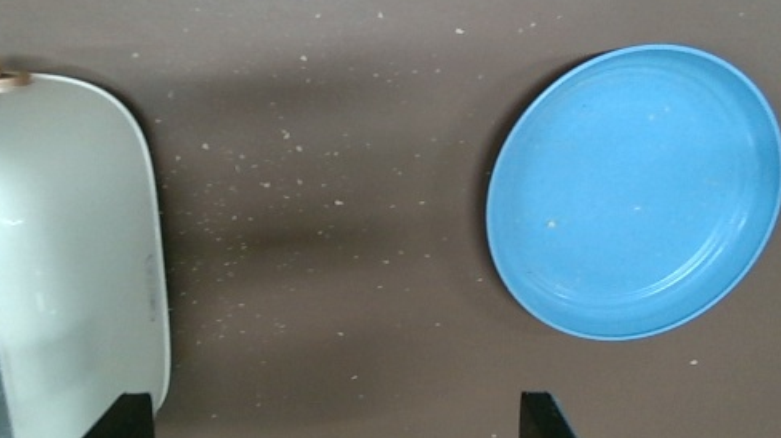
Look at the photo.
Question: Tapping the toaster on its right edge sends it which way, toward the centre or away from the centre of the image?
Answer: Away from the centre.

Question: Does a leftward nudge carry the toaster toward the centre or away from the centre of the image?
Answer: Away from the centre.

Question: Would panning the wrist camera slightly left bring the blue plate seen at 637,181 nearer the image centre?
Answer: No.

